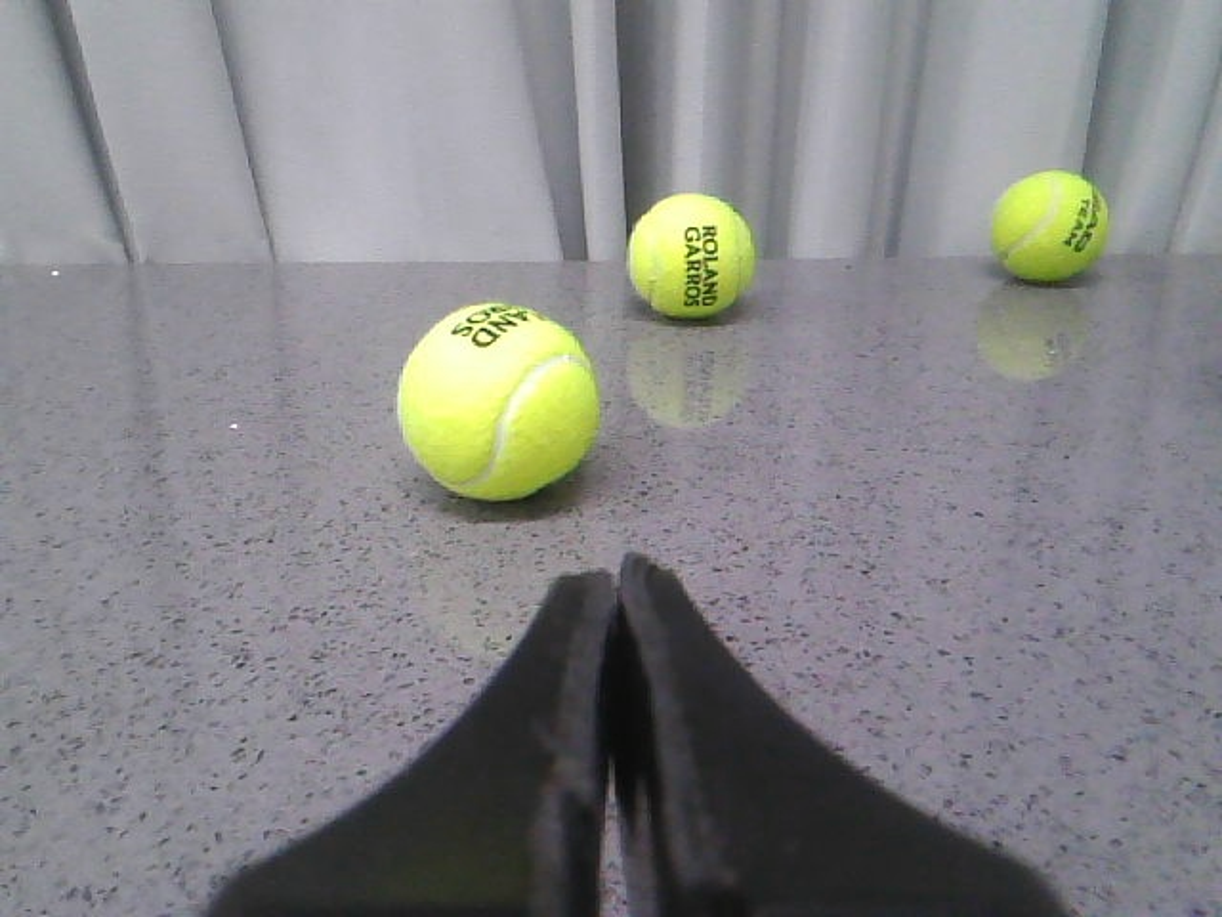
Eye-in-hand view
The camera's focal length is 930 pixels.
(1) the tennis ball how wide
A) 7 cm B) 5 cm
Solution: A)
